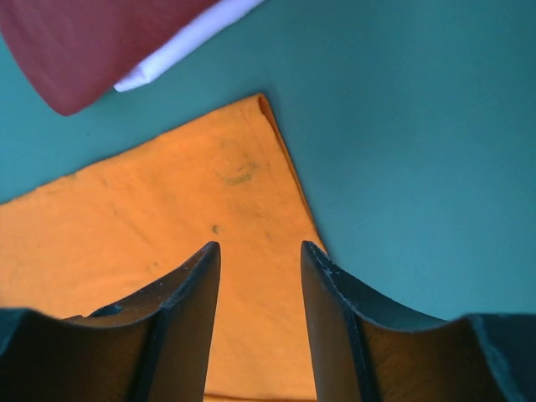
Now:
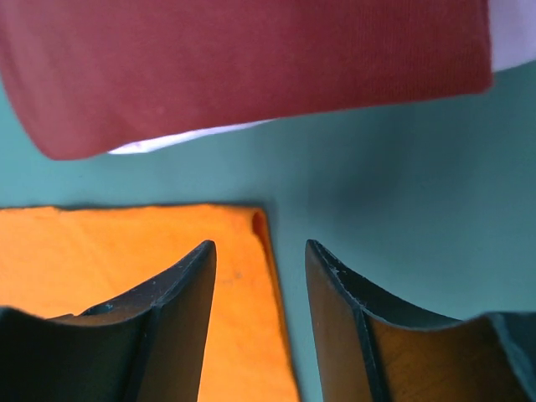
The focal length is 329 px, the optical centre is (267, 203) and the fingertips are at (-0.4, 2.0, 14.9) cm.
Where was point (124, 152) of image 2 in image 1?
[132, 83]
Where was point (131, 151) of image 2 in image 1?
[138, 81]
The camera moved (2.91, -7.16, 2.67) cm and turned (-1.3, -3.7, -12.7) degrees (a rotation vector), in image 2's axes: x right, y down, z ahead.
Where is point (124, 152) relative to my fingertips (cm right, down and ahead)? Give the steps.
Match in image 1: (132, 83)
Lens distortion: small
With the camera's turn undone = (132, 83) rotated by (1.3, 3.7, 12.7) degrees = (185, 53)
Shift in y = 53 - 152 = -99 px
Pixels from centre = 53 - 203 = -150 px
Depth = (focal length * move down - pixels from centre * move ahead) / shift = (329 * (-7.16) - (-150) * 2.67) / (-99) = (-2355.64 - (-400.5)) / (-99) = -1955.14 / (-99) = 19.7 cm
Right of the camera = (x - centre x) * depth / focal length = (124 - 267) * 19.7 / 329 = -8.6 cm
Down from the camera = (y - centre y) * depth / focal length = (152 - 203) * 19.7 / 329 = -3.1 cm
Offset = (right, down, depth) - fingertips = (-8.6, -3.1, 19.7) - (-0.4, 2.0, 14.9) = (-8.2, -5.1, 4.8) cm
Between the fingers? no
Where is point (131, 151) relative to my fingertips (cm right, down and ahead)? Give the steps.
Match in image 1: (138, 81)
Lens distortion: small
With the camera's turn undone = (138, 81) rotated by (1.3, 3.7, 12.7) degrees = (191, 52)
Shift in y = 52 - 151 = -99 px
Pixels from centre = 52 - 203 = -151 px
Depth = (focal length * move down - pixels from centre * move ahead) / shift = (329 * (-7.16) - (-151) * 2.67) / (-99) = (-2355.64 - (-403.17)) / (-99) = -1952.47 / (-99) = 19.7 cm
Right of the camera = (x - centre x) * depth / focal length = (131 - 267) * 19.7 / 329 = -8.1 cm
Down from the camera = (y - centre y) * depth / focal length = (151 - 203) * 19.7 / 329 = -3.1 cm
Offset = (right, down, depth) - fingertips = (-8.1, -3.1, 19.7) - (-0.4, 2.0, 14.9) = (-7.7, -5.1, 4.8) cm
Between the fingers? no
